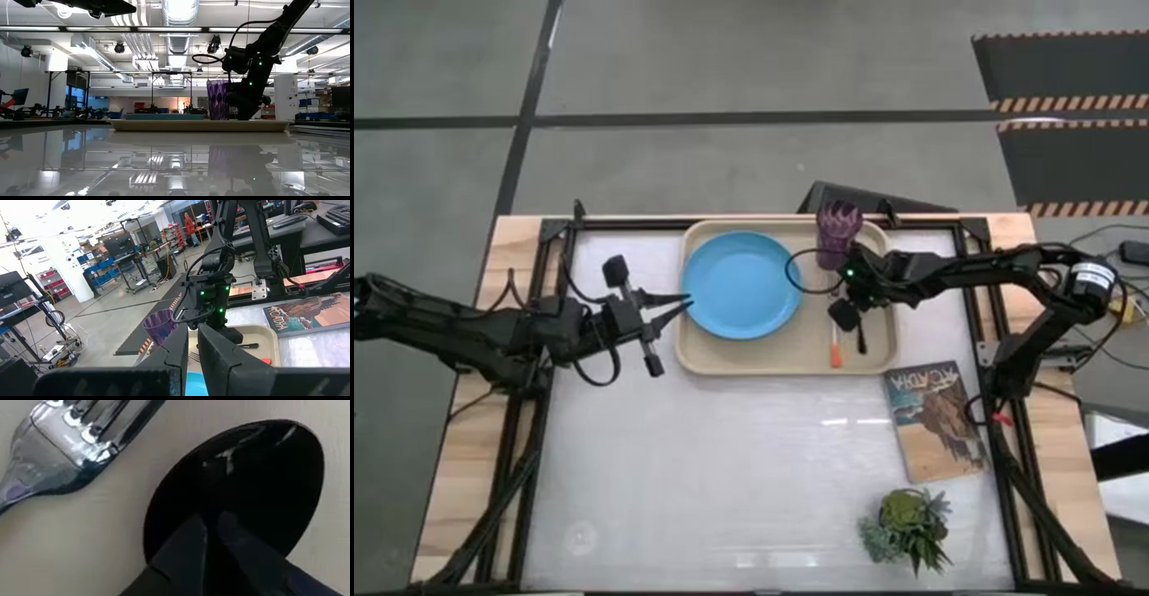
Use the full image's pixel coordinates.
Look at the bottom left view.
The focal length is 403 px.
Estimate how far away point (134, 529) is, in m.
0.11
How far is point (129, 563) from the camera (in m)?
0.11
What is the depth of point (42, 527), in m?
0.11
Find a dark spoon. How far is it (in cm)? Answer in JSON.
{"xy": [248, 484], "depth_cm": 10.8}
